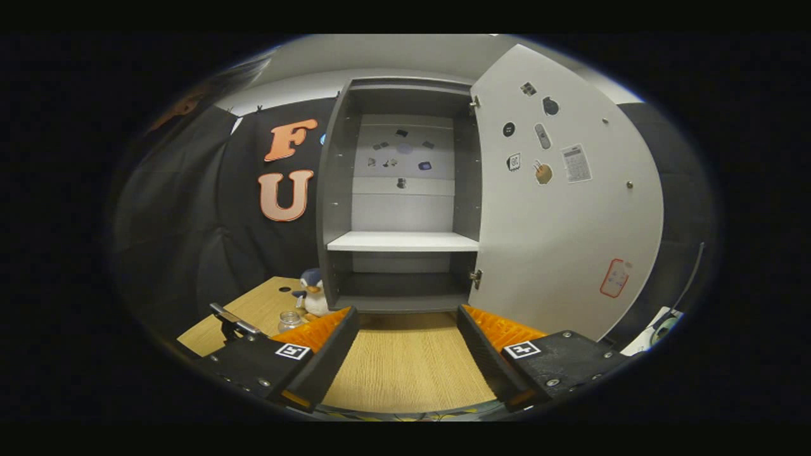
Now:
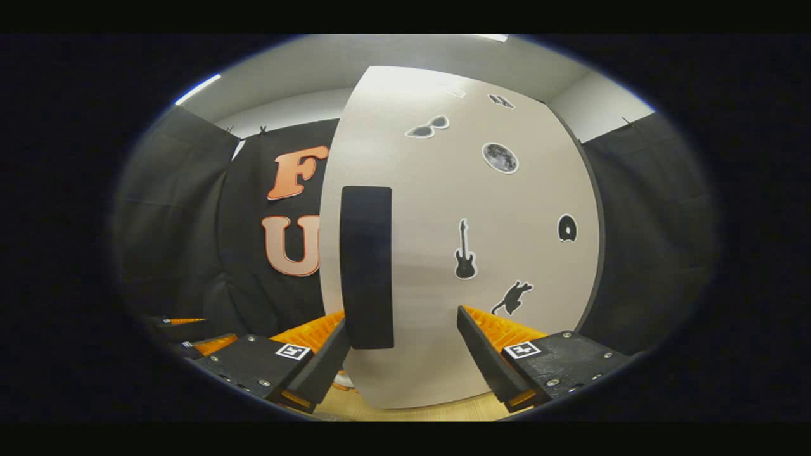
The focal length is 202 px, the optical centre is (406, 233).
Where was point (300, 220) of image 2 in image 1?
[291, 175]
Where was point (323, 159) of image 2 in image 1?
[312, 130]
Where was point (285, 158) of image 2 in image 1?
[280, 129]
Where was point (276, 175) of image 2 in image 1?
[272, 143]
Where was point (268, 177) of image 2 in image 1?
[265, 144]
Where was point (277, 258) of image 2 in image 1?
[270, 207]
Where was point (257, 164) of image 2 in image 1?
[255, 135]
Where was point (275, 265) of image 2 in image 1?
[267, 213]
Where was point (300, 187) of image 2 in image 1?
[292, 150]
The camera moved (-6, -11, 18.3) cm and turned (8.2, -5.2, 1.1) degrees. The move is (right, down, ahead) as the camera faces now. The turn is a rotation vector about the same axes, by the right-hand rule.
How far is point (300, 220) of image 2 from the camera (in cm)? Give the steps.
Same point in image 1: (291, 175)
Lens distortion: too large to triangulate
Depth by eye ≈ 69.4 cm
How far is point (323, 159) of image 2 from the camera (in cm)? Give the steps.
Same point in image 1: (312, 130)
Lens distortion: too large to triangulate
Depth by eye ≈ 75.5 cm
